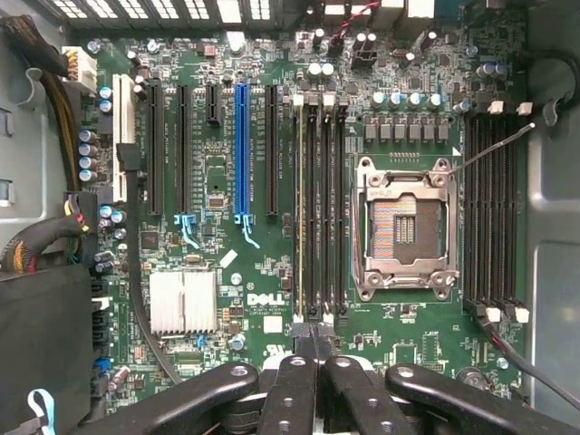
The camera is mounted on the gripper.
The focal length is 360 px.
For this image, determine the depth of the surface at 572,93. Report lengths in mm. Use a full sentence.
The distance between the lens and the surface at 572,93 is 224 mm.
Given 100 mm, is the surface at 208,250 nearer the camera than that? (Y/N)
N
How far do you reckon the surface at 411,219 is from the surface at 572,93 in mm? Use a full sentence.
The vector from the surface at 411,219 to the surface at 572,93 has a length of 126 mm.
